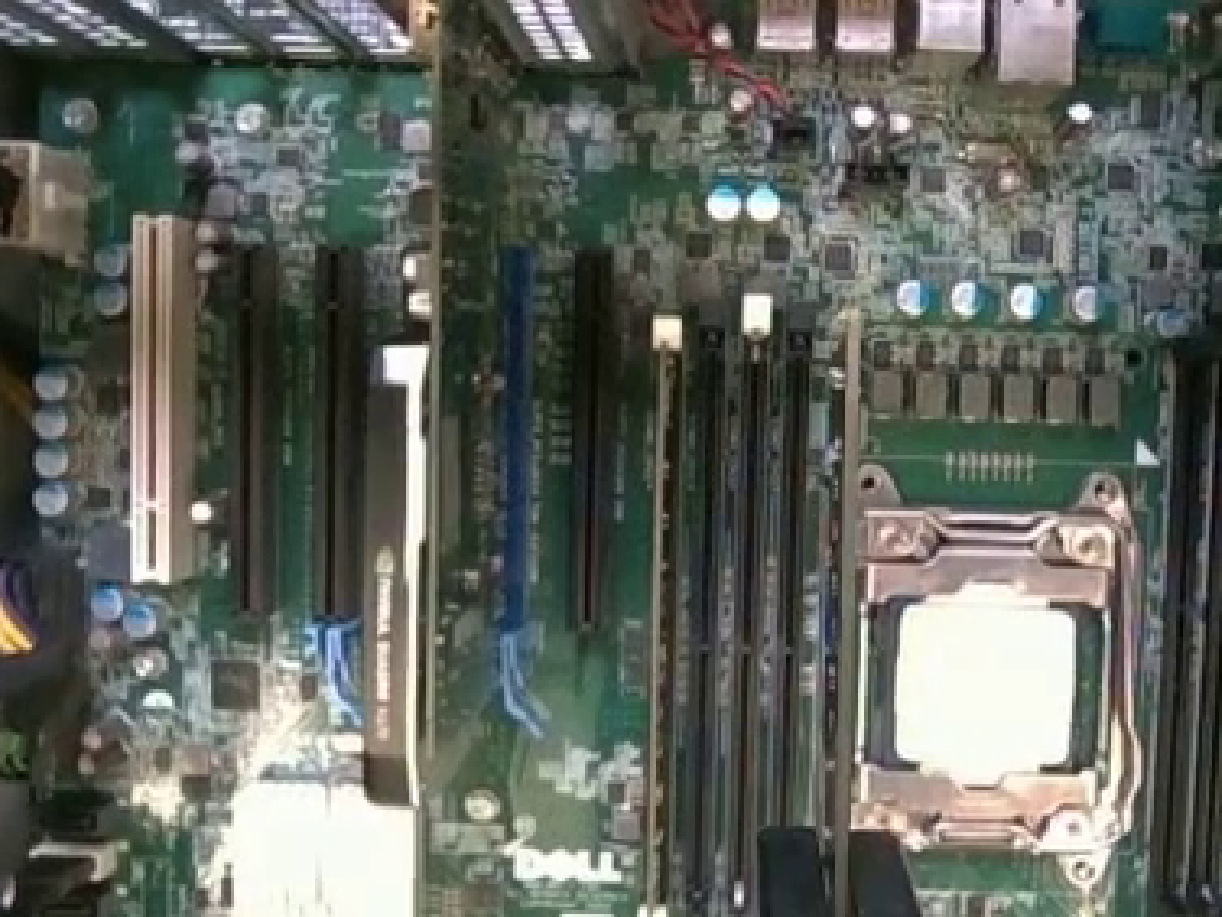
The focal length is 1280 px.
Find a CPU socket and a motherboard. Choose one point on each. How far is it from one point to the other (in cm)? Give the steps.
CPU socket: at (999, 739), depth ≈ 30.7 cm
Motherboard: at (580, 479), depth ≈ 30.7 cm
Difference in the image plane ≈ 11.8 cm
Depth difference = 30.7 - 30.7 = 0.0 cm
Distance = √(difference in the image plane² + depth difference²) = √(11.8² + 0.0²) = 11.8 cm
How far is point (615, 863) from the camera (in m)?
0.317
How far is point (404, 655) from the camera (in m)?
0.243
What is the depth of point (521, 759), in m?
0.316
